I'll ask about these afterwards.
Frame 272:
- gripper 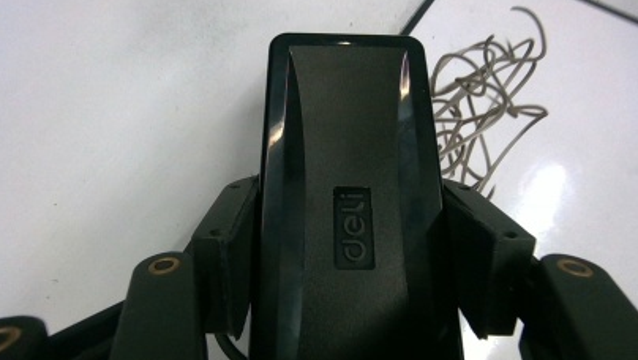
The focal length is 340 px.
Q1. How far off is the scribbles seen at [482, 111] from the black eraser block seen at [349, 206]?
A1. 3.5 in.

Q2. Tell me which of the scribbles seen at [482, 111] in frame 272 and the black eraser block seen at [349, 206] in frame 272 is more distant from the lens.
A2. The scribbles.

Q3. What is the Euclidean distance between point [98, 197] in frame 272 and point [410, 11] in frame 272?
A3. 6.0 in.

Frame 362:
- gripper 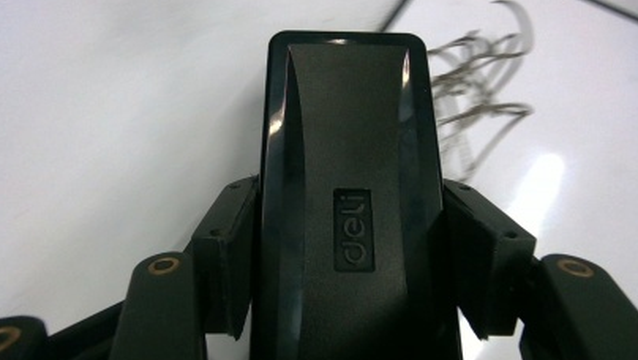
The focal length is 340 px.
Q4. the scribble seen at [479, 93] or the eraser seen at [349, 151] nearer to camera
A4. The eraser.

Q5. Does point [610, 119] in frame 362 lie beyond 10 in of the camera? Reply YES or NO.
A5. NO.

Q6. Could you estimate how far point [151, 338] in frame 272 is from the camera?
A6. 1.9 in.

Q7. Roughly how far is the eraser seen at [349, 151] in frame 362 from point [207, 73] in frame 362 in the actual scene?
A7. 3.4 in.

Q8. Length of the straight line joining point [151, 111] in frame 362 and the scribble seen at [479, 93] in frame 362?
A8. 5.1 in.

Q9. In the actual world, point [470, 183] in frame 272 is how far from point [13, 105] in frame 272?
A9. 7.3 in.

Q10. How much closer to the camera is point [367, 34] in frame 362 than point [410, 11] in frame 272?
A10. 2.5 in.

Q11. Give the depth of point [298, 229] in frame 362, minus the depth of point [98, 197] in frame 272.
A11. -1.9 in.

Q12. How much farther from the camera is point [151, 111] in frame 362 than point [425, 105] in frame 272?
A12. 1.8 in.

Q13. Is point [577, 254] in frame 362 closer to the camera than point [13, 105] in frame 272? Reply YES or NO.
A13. YES.

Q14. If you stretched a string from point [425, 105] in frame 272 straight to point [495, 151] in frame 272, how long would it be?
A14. 2.3 in.

